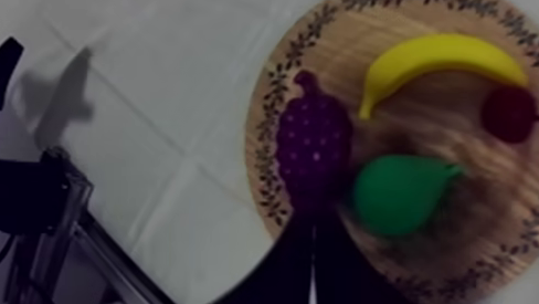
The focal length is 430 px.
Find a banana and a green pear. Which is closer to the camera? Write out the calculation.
Banana: pixel (439, 64), depth ≈ 35.2 cm
Green pear: pixel (399, 194), depth ≈ 31.6 cm
Compare the depths: 31.6 < 35.2
Answer: green pear
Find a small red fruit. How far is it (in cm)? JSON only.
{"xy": [508, 112], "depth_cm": 31.1}
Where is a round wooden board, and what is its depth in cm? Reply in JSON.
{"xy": [287, 59], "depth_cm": 41.1}
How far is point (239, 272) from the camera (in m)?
0.40
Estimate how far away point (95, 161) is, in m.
0.48
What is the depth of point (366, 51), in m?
0.39
